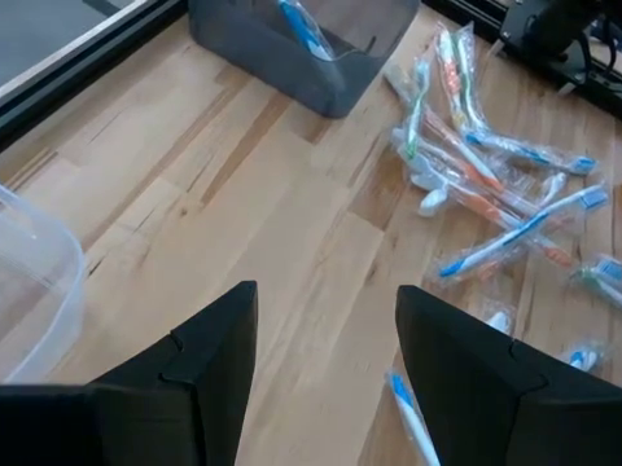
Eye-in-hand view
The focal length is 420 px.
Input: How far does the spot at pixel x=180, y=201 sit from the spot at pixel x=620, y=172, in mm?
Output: 521
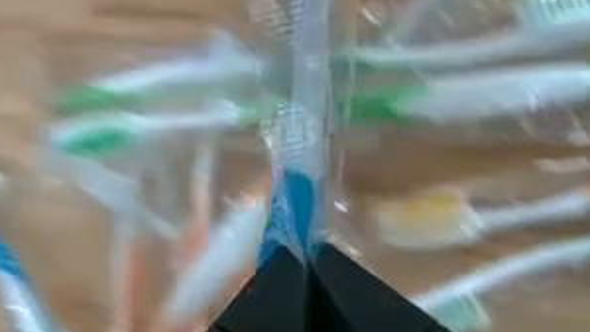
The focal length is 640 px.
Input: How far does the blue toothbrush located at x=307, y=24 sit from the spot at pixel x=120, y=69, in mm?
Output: 172
